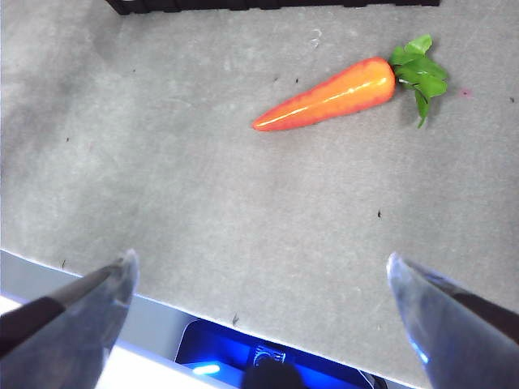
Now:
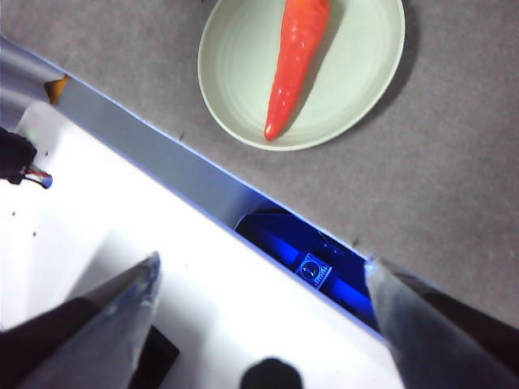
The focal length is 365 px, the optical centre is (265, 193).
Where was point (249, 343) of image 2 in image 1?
out of view
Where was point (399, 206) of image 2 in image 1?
[261, 273]
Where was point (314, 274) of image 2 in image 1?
hidden
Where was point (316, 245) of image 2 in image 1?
hidden
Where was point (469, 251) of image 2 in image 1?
[325, 297]
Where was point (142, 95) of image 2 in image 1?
[23, 235]
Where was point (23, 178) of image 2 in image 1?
out of view
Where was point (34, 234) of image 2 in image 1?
out of view
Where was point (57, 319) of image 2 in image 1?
on the gripper
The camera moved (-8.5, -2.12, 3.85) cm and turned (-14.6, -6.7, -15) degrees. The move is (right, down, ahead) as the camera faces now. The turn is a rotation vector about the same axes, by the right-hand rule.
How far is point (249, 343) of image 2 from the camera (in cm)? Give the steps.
Same point in image 1: out of view, so can't triangulate
Estimated depth ≈ 35.1 cm
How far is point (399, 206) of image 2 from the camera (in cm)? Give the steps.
Same point in image 1: (261, 273)
Lens distortion: small
Corrected for the turn = (261, 273) rotated by (14.6, 6.7, 15) degrees = (295, 182)
Shift in x = 295 - 399 = -104 px
Pixels from centre = 295 - 265 = 30 px
Depth = (focal length × move right - pixels from centre × move ahead) / shift = (365 × (-8.5) - 30 × 3.85) / (-104) = (-3102.5 - 115.5) / (-104) = -3218 / (-104) = 30.9 cm
